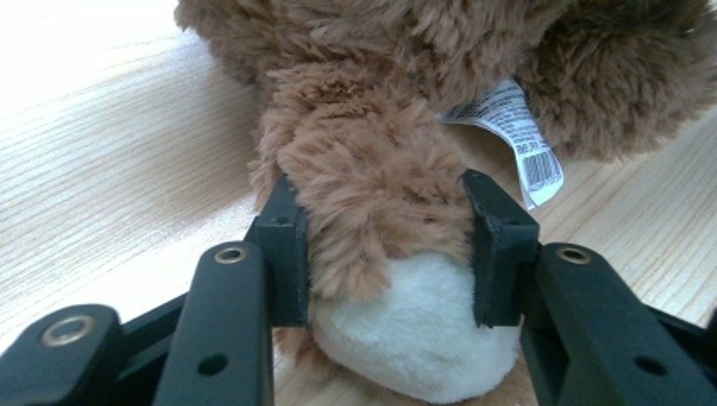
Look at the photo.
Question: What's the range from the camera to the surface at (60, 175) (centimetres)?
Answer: Around 12.7 cm.

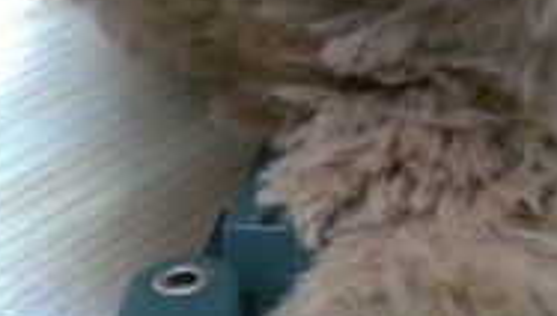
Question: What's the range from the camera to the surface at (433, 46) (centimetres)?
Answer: Around 7.5 cm.

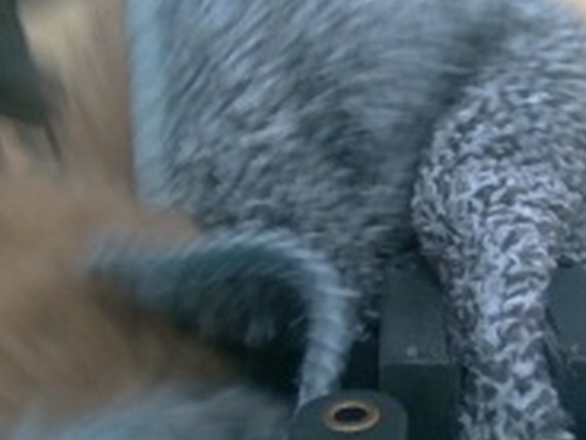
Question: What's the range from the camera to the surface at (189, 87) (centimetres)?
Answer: Around 11.6 cm.

